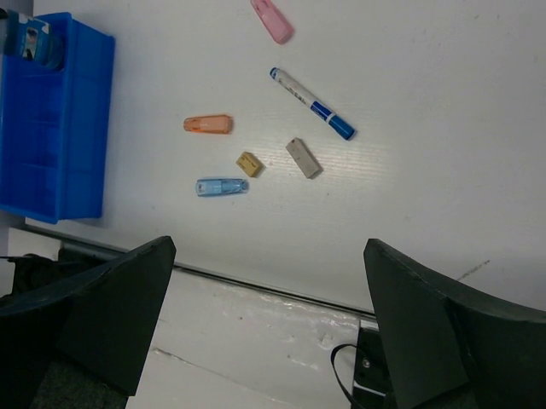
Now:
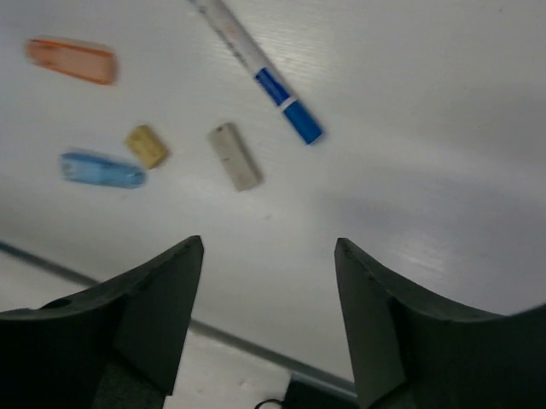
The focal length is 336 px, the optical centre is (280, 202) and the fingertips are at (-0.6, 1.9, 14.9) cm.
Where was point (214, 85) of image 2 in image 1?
[287, 118]
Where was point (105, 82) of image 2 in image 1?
[226, 132]
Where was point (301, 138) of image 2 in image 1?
[341, 137]
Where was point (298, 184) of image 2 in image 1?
[344, 166]
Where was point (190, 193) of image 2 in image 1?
[276, 189]
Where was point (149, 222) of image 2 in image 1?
[250, 217]
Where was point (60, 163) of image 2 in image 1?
[197, 185]
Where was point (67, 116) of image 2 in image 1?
[202, 157]
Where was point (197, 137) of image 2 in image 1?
[279, 151]
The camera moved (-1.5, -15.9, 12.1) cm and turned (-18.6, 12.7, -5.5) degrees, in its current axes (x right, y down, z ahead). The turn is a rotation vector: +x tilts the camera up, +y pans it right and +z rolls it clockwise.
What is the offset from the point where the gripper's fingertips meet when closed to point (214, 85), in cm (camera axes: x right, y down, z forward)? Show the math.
Match in image 1: (287, 118)
Lens distortion: small
With the camera's turn undone = (287, 118) rotated by (18.6, -12.7, 5.5) degrees = (222, -19)
Shift in y = -19 − 85 = -104 px
Pixels from centre = -19 − 202 = -221 px
Depth = (focal length × move down − pixels from centre × move ahead) ÷ shift = (336 × (-15.9) − (-221) × 12.1) ÷ (-104) = (-5342.4 − (-2674.1)) ÷ (-104) = -2668.3 ÷ (-104) = 25.7 cm
Right of the camera = (x − centre x) × depth ÷ focal length = (214 − 280) × 25.7 ÷ 336 = -5.0 cm
Down from the camera = (y − centre y) × depth ÷ focal length = (85 − 202) × 25.7 ÷ 336 = -8.9 cm
From the fingertips = (right, down, depth) − fingertips = (-5.0, -8.9, 25.7) − (-0.6, 1.9, 14.9) = (-4.4, -10.8, 10.8) cm
Is that point where the fingertips would close? no
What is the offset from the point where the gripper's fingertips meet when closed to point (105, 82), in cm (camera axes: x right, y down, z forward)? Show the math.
Match in image 1: (226, 132)
Lens distortion: small
With the camera's turn undone = (226, 132) rotated by (18.6, -12.7, 5.5) degrees = (145, -15)
Shift in y = -15 − 82 = -97 px
Pixels from centre = -15 − 202 = -217 px
Depth = (focal length × move down − pixels from centre × move ahead) ÷ shift = (336 × (-15.9) − (-217) × 12.1) ÷ (-97) = (-5342.4 − (-2625.7)) ÷ (-97) = -2716.7 ÷ (-97) = 28.0 cm
Right of the camera ≈ -14.8 cm
Down from the camera ≈ -10.1 cm
From the fingertips = (right, down, depth) − fingertips = (-14.8, -10.1, 28.0) − (-0.6, 1.9, 14.9) = (-14.2, -12.0, 13.1) cm
Is that point where the fingertips would close? no
